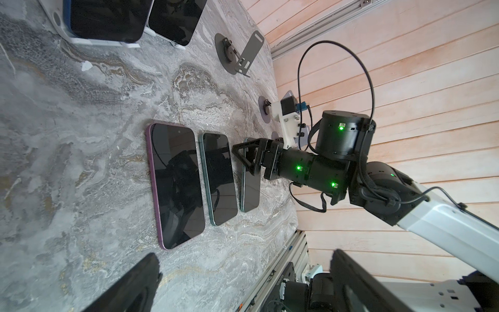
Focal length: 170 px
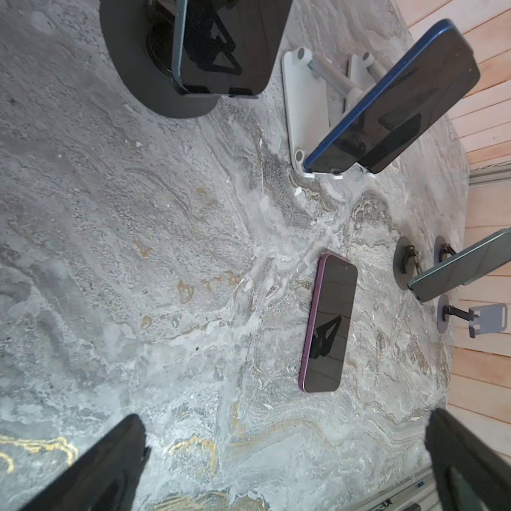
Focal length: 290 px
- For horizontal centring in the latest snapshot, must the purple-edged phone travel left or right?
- Left
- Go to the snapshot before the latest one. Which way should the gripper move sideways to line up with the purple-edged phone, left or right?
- Left
